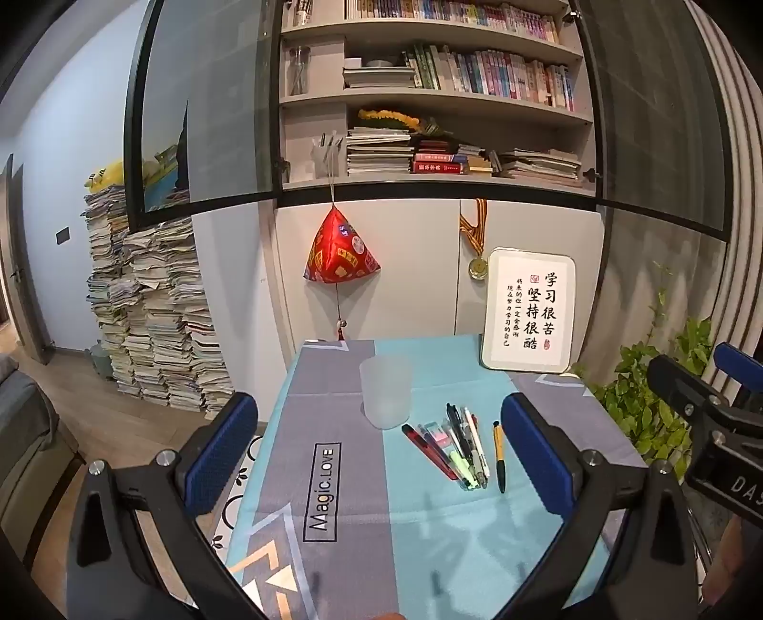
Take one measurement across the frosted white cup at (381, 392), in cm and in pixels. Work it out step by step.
Physical size ≈ 7.0 cm
Opposite edges: (362, 392), (410, 392)
Apparent size = 410 − 362 = 48 px
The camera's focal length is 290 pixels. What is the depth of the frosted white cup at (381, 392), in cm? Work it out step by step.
Distance = focal length × physical size / apparent size = 290 × 7.0 / 48 = 42.3 cm
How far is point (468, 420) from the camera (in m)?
0.414
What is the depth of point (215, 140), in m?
0.588
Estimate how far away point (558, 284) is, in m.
0.508
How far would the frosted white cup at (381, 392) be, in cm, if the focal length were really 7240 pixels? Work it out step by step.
Distance = focal length × physical size / apparent size = 7240 × 7.0 / 48 = 1055.8 cm
